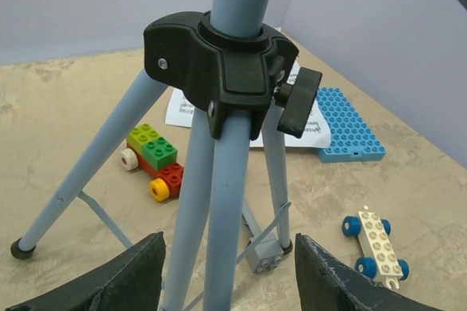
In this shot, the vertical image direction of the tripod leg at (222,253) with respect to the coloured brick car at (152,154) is down.
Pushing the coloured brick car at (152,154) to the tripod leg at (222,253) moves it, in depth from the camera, closer
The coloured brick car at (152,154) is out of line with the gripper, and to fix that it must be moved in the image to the right.
